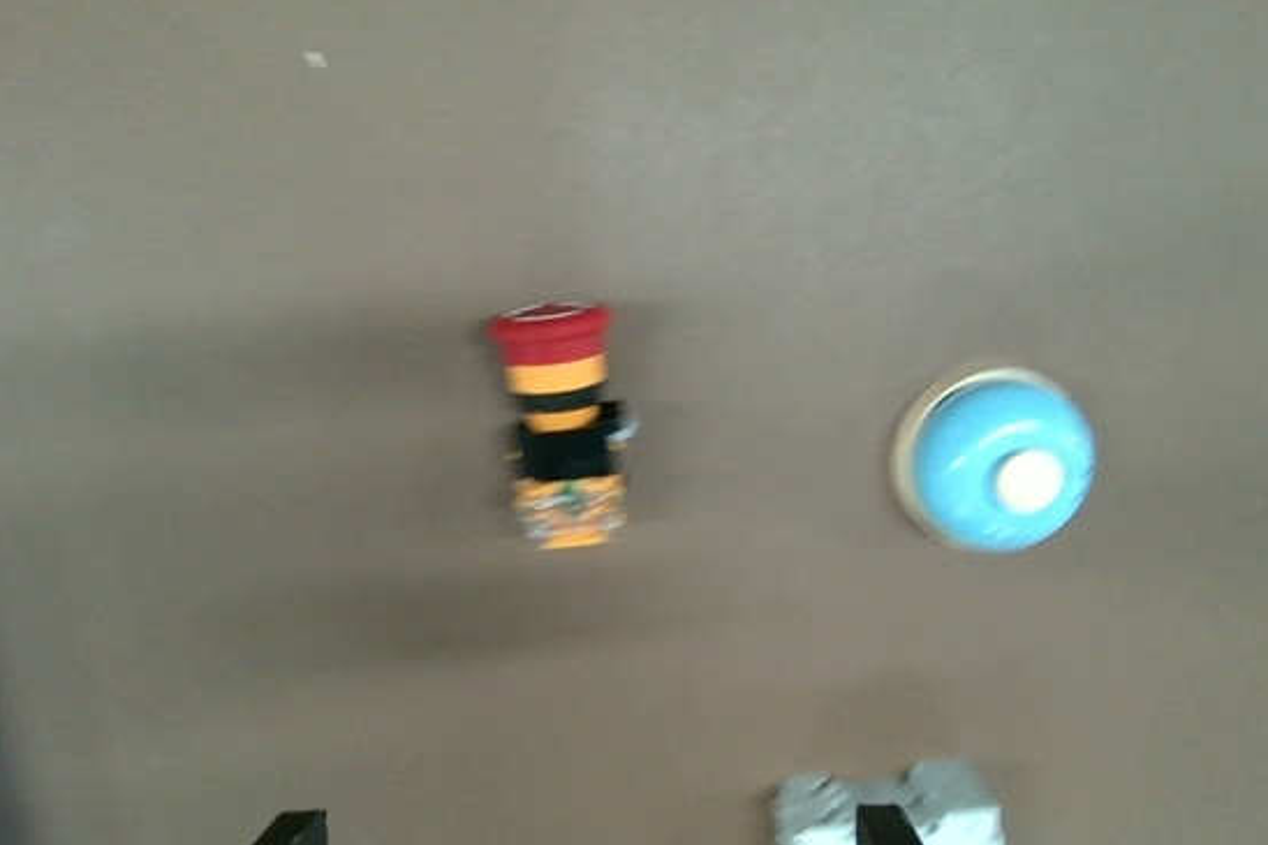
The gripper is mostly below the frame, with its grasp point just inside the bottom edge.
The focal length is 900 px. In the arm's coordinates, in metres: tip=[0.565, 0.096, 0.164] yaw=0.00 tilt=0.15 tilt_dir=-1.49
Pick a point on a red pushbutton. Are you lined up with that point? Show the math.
Red pushbutton: pixel (558, 427)
Spot straight below the gripper: (610, 539)
Error right in the image ≈ -0.015 m
Error up in the image ≈ 0.047 m
Image right, in the arm's axes = (cos(yaw), sin(yaw)) = (cos(0.00), sin(0.00)) = (1.000, 0.000)
Image up, in the arm's axes = (-sin(yaw), cos(yaw)) = (0.000, 1.000)
Move = error right × image right + error up × image up = -0.015 × (1.000, 0.000) + 0.047 × (0.000, 1.000) = (-0.015, 0.047) m
Target = tip + move = (0.565, 0.096) + (-0.015, 0.047) = (0.550, 0.143) m
Length of the move = √((-0.015)² + 0.047²) = 0.049 m
Lined up (within 0.02 m)? 0.049 ≥ 0.02, so no
